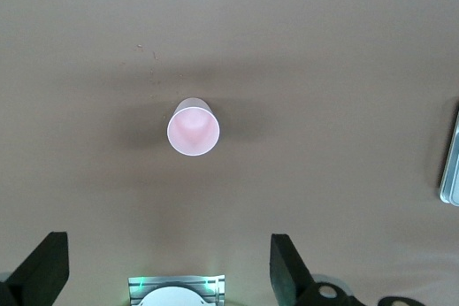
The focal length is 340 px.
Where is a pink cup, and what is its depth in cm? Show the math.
Position in the image: (193, 130)
Opposite edges: (174, 147), (211, 110)
Size in pixels = sqrt((211 - 174)^2 + (147 - 110)^2) = 52 px
Actual size ≈ 7.8 cm
Depth = focal length * actual size / size in pixels = 340 * 7.8 / 52 = 51.0 cm
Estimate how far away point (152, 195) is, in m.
0.628
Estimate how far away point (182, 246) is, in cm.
67.0
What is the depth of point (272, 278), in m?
0.145
